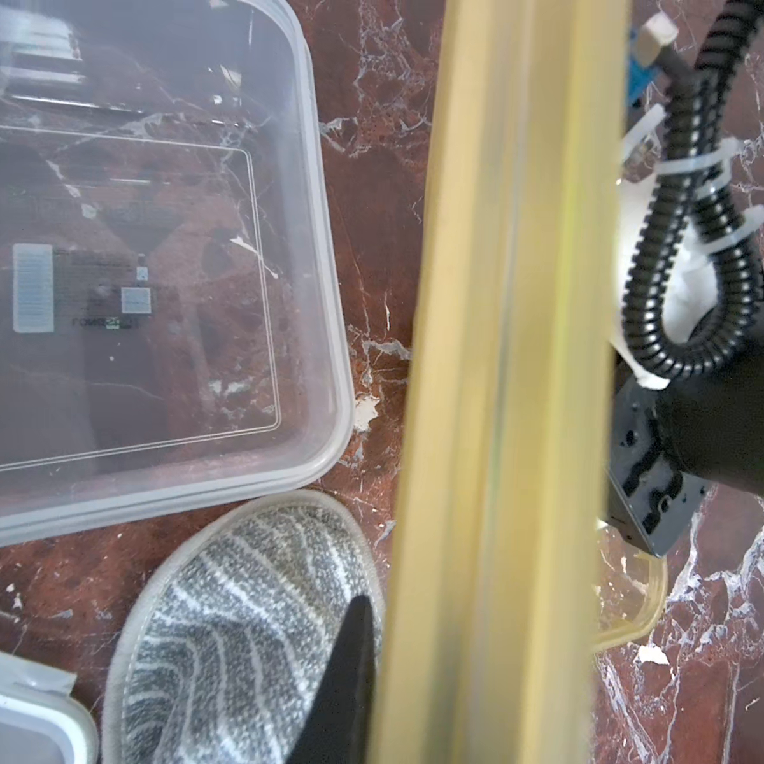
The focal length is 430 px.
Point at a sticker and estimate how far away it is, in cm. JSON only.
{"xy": [33, 256], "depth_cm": 17.8}
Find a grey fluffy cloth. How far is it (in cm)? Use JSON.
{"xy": [228, 635], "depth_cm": 16.8}
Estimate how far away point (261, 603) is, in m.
0.17
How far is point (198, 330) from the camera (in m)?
0.20
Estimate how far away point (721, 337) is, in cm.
12.0
